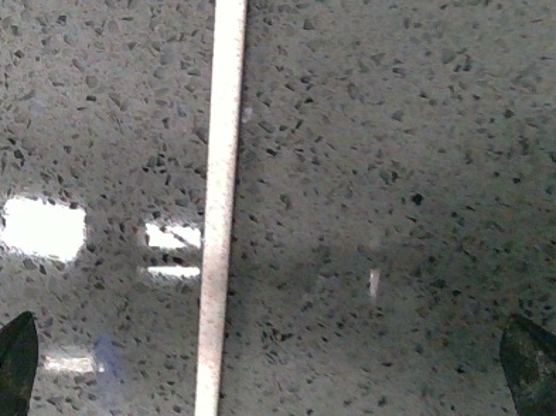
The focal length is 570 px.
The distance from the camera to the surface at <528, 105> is 13.5 cm.
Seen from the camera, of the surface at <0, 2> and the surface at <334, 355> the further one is the surface at <334, 355>.
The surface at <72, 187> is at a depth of 13.2 cm.
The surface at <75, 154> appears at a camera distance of 13.0 cm.
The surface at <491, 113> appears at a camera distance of 13.5 cm.
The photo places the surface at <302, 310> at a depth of 14.1 cm.
